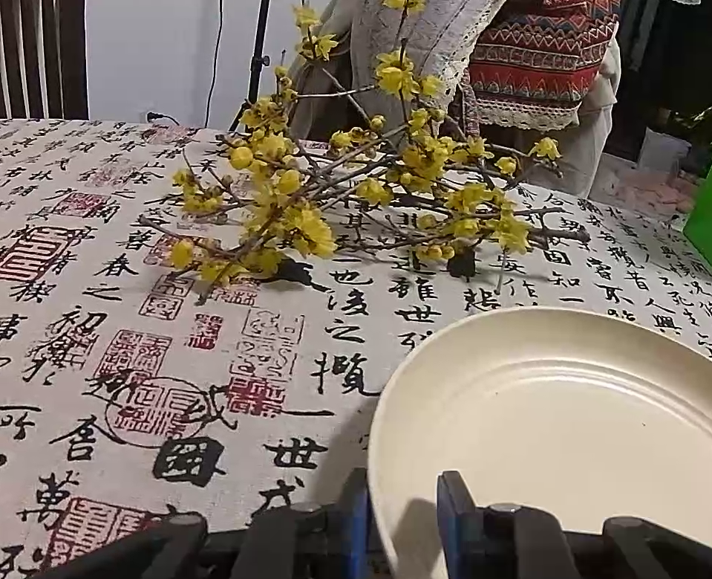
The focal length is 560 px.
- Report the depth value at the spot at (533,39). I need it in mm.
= 813
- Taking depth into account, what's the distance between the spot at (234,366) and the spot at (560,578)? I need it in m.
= 0.174
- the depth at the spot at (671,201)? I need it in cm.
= 292.8
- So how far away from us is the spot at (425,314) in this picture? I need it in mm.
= 275
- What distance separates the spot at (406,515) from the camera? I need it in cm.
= 15.1
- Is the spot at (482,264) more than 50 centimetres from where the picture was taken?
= no
